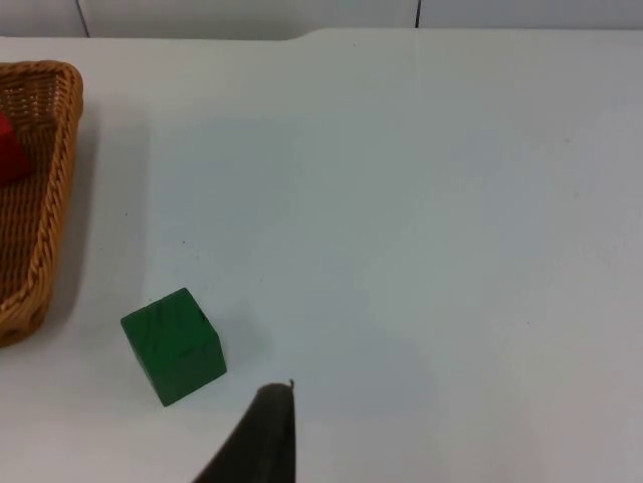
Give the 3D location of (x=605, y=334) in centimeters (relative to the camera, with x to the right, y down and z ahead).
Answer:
(21.0, 5.6, 45.6)

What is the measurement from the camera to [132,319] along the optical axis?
411 millimetres

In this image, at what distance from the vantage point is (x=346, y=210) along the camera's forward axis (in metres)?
0.540

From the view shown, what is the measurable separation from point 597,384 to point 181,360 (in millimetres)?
285

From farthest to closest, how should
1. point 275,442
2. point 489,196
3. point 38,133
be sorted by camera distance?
point 38,133 → point 489,196 → point 275,442

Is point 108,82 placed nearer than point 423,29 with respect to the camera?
Yes

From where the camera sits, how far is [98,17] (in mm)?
733

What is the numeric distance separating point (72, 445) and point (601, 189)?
0.476 meters

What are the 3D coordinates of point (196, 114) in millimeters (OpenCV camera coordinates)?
(-127, -148, 628)

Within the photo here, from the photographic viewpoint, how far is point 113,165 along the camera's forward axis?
580 millimetres

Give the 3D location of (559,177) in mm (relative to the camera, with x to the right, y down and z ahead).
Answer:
(218, -74, 563)

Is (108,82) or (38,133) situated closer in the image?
(38,133)

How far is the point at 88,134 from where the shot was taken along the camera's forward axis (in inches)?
23.98

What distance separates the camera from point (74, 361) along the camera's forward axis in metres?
0.447

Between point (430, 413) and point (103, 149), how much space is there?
0.395 metres

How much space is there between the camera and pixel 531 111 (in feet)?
2.050

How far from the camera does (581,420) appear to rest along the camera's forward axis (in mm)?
414

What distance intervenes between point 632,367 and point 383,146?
29.1cm

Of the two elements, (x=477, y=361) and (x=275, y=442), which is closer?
(x=275, y=442)

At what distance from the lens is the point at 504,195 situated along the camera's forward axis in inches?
21.63

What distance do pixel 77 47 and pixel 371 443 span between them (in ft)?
1.851

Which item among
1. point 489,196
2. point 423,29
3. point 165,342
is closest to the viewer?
point 165,342

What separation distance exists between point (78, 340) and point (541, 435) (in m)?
0.333
